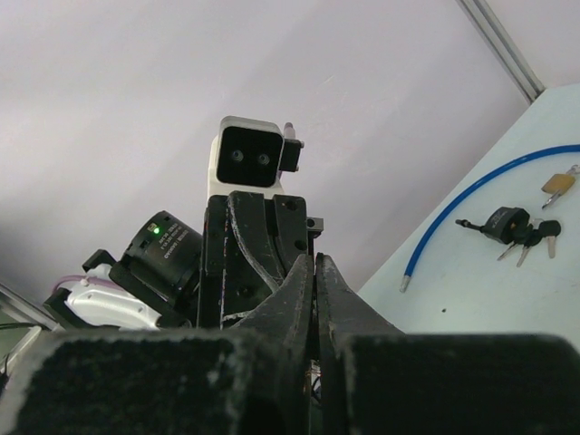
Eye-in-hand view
Camera-to-point at (338, 43) range? Give it in cm.

The depth is 74.7 cm.

Camera-to-point at (167, 76) range? Give it in cm.

The depth is 70.9 cm.

Camera-to-point at (358, 198) range? Give it in cm.

The depth is 81.5 cm.

Camera-to-point at (21, 295) range? Give it in cm.

The depth is 74.2 cm.

Camera-to-point at (452, 159) range? Give it in cm.

The depth is 83.4 cm.

Camera-to-point at (223, 87) range? Give it in cm.

The depth is 72.8 cm.

please estimate depth for the point at (376, 269)
Give it in cm.

Roughly 85.0 cm from the viewpoint.

